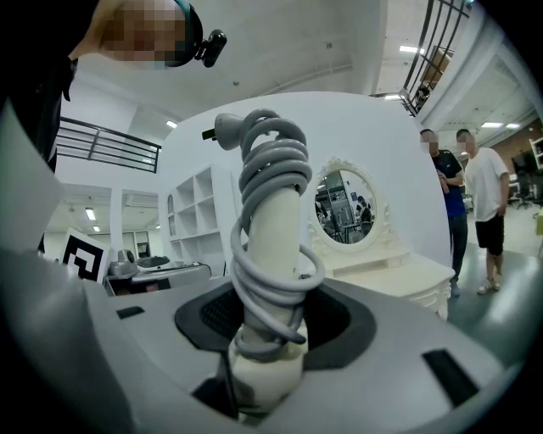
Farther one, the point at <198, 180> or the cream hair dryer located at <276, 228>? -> The point at <198, 180>
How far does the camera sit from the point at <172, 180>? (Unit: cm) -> 182.1 cm
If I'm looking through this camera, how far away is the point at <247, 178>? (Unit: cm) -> 9.1 cm
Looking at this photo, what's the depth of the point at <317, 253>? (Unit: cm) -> 86.8 cm
